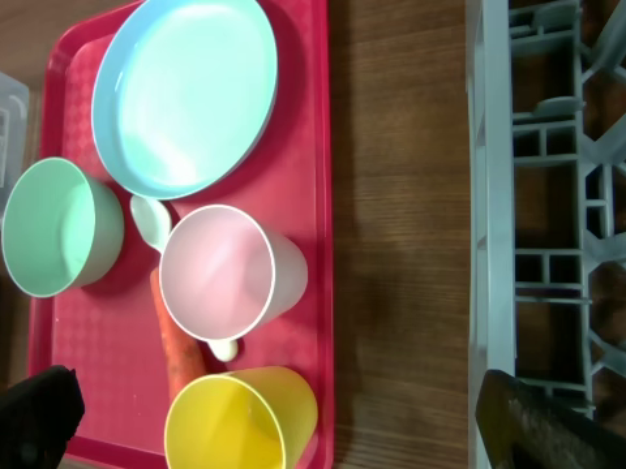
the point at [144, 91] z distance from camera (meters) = 0.37
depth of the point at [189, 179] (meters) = 0.34
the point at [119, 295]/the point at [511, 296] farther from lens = point at [119, 295]
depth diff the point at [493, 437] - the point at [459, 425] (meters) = -0.17
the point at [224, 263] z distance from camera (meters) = 0.29
